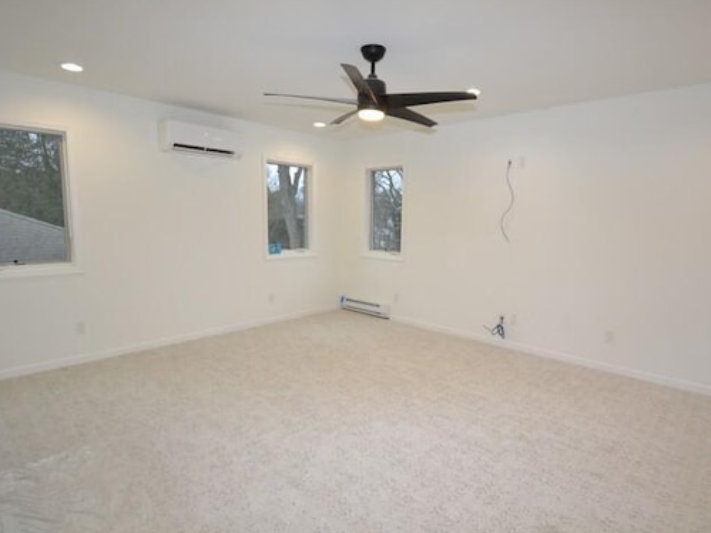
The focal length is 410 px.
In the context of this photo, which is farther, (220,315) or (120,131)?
(220,315)

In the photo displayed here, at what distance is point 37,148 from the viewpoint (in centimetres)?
391

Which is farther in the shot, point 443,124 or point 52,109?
point 443,124

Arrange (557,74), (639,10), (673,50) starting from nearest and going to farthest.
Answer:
(639,10) → (673,50) → (557,74)

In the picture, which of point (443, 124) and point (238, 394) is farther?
point (443, 124)

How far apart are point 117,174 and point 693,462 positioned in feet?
16.8

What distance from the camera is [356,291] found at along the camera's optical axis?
6.11 metres

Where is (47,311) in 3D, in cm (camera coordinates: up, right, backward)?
(-40, -272, -393)

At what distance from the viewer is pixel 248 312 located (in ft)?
17.4

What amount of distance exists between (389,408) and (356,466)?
0.75m

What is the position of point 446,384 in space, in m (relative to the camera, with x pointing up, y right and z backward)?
(-1.02, 0.80, -3.51)

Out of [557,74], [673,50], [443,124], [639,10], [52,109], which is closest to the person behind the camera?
[639,10]

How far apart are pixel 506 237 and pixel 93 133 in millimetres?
4206

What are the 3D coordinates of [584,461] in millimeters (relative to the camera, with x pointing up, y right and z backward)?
(-1164, 1377, -2346)

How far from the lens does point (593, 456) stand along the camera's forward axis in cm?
238

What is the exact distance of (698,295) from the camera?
3.19m

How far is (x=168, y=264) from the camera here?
4.59m

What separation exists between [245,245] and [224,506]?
3490 millimetres

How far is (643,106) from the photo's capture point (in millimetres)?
3367

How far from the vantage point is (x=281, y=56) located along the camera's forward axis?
2933 mm

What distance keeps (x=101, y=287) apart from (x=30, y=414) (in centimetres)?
139

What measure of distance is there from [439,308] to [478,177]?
1.67 meters

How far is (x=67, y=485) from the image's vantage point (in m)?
2.30
